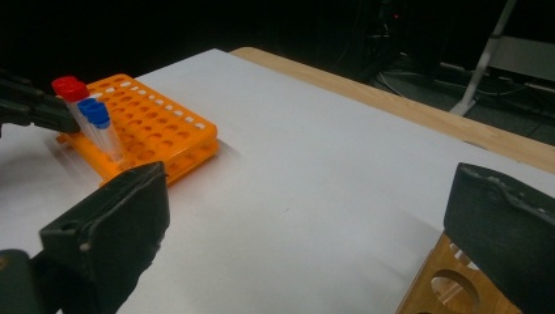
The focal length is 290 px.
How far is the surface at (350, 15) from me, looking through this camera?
141.0 cm
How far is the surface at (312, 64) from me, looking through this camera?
164.5 cm
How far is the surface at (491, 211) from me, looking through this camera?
7.0 cm
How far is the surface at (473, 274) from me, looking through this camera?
15.2 cm
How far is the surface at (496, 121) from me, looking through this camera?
147.8 cm
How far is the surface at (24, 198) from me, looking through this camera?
32.0 cm
